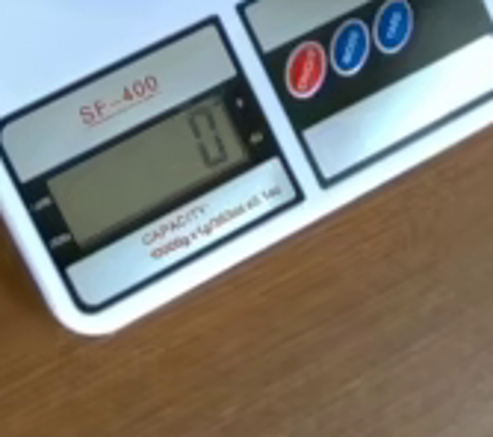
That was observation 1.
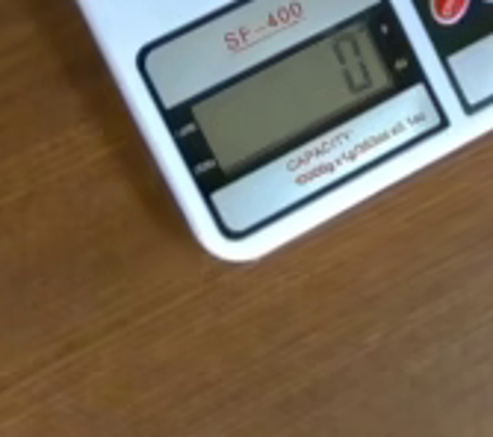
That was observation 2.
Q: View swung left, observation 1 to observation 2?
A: Yes
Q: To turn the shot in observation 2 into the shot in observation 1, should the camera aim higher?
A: Yes
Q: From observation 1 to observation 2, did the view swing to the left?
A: Yes
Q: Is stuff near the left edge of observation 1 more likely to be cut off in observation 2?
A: No
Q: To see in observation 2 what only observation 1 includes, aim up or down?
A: Up
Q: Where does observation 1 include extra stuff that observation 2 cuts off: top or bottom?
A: Top
